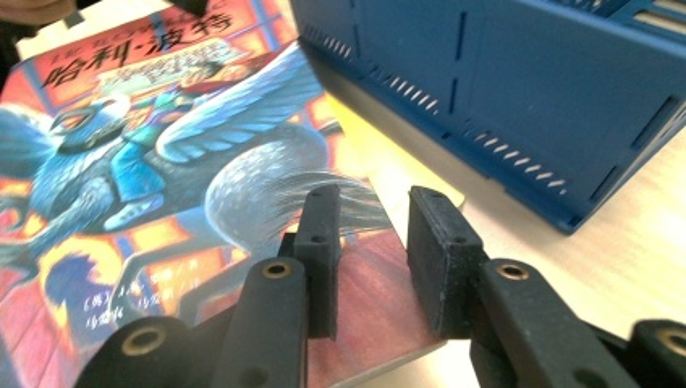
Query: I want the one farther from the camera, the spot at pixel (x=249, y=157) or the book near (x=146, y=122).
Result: the book near (x=146, y=122)
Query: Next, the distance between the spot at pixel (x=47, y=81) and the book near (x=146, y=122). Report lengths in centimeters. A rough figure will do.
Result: ~7cm
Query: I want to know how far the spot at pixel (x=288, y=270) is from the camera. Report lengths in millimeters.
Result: ~62mm
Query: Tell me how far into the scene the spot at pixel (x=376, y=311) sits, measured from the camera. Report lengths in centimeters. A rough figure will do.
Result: ~9cm
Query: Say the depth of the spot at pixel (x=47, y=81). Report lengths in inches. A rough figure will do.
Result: ~7in
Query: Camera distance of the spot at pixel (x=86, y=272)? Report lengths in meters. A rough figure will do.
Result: ~0.11m
